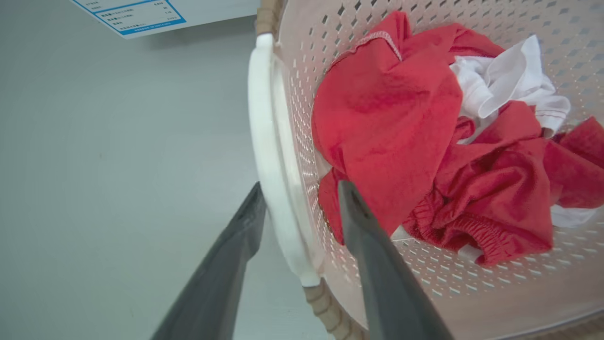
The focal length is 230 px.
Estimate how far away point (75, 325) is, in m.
0.252
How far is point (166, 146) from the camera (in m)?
0.259
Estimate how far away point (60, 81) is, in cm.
25.0
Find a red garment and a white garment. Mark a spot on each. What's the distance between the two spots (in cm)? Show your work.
Red garment: at (389, 99), depth ≈ 17.1 cm
White garment: at (500, 79), depth ≈ 17.9 cm
Gap in the image plane ≈ 9.7 cm
Depth gap = 17.9 - 17.1 = 0.8 cm
Straight-line distance = √(gap in the image plane² + depth gap²) = √(9.7² + 0.8²) = 9.7 cm
